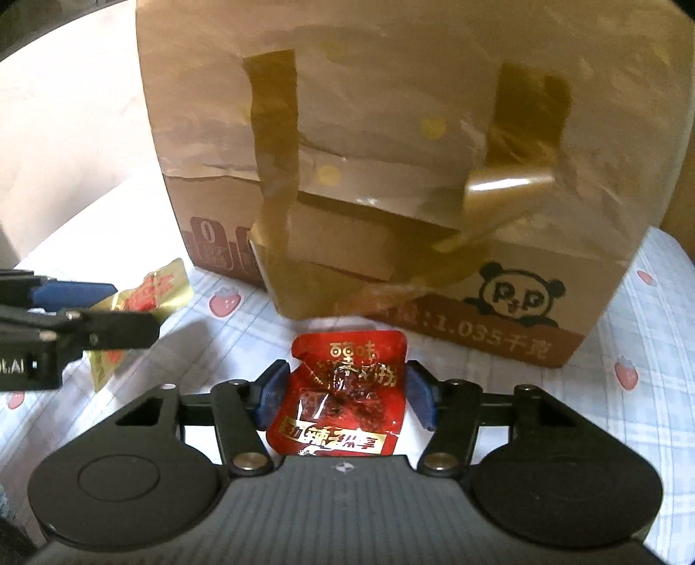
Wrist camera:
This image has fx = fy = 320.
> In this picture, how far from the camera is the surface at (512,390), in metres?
~0.169 metres
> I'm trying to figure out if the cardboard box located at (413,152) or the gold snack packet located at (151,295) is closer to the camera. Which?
The cardboard box
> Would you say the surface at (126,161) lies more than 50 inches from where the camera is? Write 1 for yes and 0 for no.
0
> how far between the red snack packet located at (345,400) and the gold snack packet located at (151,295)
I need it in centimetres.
~11.6 centimetres
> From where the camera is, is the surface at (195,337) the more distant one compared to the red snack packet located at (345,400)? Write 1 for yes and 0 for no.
1
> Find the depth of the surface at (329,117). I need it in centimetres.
~13.0 centimetres
